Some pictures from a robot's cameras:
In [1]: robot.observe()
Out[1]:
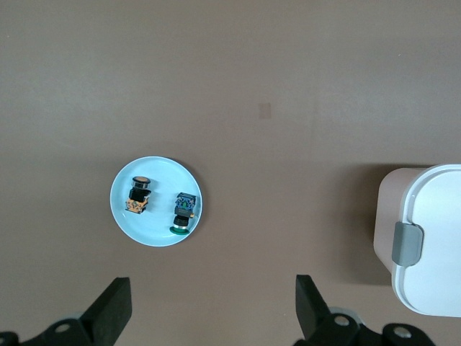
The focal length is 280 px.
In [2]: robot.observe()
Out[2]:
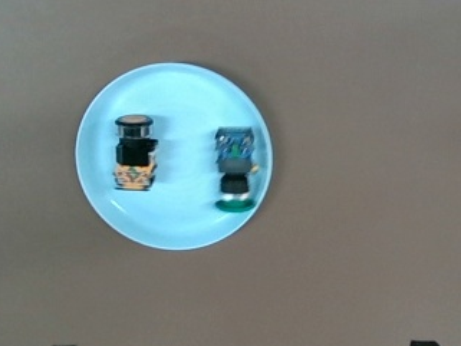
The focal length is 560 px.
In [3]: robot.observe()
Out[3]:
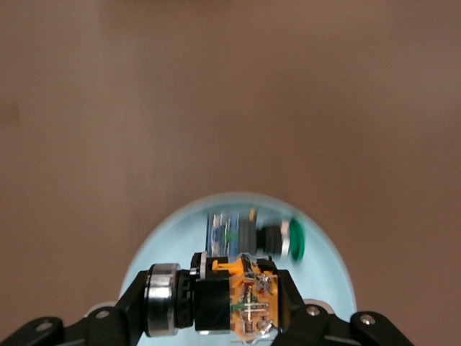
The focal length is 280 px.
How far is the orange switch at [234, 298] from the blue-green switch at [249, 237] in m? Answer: approx. 0.093 m
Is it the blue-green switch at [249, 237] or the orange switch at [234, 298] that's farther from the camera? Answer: the blue-green switch
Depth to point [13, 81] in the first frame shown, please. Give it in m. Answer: approx. 0.541 m
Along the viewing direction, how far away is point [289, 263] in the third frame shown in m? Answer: approx. 0.239 m
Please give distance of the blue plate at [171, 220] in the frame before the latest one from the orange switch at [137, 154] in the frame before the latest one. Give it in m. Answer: approx. 0.083 m
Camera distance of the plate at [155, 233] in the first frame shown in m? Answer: approx. 0.579 m
